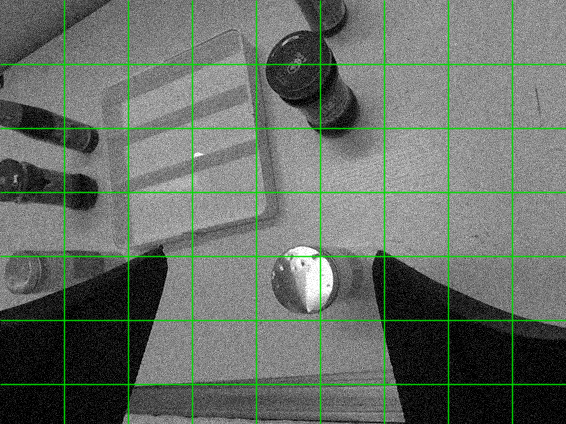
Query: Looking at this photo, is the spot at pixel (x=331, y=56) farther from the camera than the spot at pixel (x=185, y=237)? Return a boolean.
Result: false
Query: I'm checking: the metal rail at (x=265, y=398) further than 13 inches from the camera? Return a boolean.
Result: true
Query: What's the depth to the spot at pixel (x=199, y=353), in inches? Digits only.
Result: 19.7
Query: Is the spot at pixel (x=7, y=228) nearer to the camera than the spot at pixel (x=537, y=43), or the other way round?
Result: spot at pixel (x=537, y=43)
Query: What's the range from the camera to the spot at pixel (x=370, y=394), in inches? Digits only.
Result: 16.0
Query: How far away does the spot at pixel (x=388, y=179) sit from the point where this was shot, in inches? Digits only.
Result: 16.3
